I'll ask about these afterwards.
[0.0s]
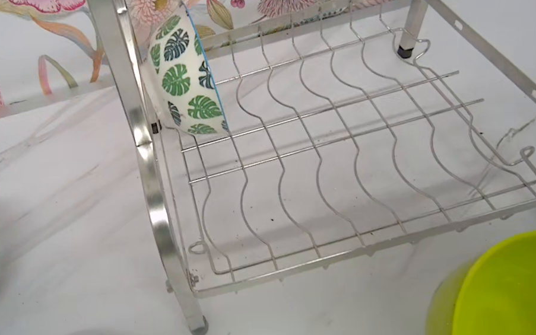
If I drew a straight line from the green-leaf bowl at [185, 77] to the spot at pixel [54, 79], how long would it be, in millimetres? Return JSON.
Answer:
{"result_mm": 324}
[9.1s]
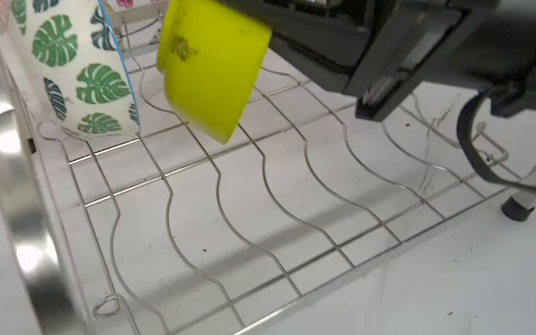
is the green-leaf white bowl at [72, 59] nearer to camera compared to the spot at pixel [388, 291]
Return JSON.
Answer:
{"result": true}
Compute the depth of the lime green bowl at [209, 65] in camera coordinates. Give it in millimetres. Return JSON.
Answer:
{"result_mm": 197}
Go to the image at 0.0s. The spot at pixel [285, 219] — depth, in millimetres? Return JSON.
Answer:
{"result_mm": 399}
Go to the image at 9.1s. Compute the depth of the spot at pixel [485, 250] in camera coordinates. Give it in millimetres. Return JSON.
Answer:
{"result_mm": 319}
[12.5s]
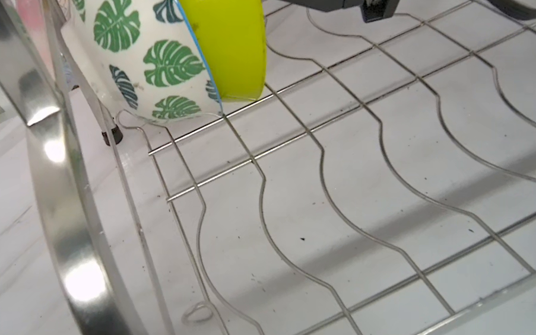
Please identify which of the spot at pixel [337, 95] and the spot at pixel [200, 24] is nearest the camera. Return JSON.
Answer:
{"result": "spot at pixel [200, 24]"}
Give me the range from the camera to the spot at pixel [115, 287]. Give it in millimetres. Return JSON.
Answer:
{"result_mm": 91}
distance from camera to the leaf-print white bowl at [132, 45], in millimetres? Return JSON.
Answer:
{"result_mm": 175}
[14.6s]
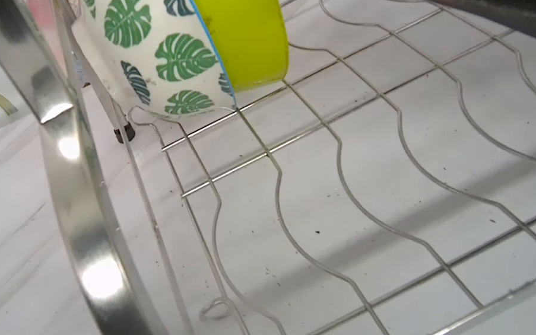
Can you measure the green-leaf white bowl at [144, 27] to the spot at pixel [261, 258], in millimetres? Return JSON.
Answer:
{"result_mm": 140}
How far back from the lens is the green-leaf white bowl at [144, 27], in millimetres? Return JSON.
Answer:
{"result_mm": 172}
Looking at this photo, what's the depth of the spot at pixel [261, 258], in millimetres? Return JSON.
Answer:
{"result_mm": 244}
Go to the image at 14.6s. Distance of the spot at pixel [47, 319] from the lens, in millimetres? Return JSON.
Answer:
{"result_mm": 231}
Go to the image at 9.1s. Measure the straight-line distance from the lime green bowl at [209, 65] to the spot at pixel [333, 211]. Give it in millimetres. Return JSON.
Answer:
{"result_mm": 163}
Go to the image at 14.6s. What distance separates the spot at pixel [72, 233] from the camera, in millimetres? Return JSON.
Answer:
{"result_mm": 88}
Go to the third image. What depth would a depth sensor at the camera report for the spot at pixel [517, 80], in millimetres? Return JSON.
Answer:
{"result_mm": 316}
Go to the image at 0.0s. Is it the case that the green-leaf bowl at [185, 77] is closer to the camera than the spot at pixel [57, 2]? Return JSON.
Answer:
{"result": true}
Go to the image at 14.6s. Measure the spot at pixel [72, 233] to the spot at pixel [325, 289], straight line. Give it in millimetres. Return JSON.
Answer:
{"result_mm": 167}
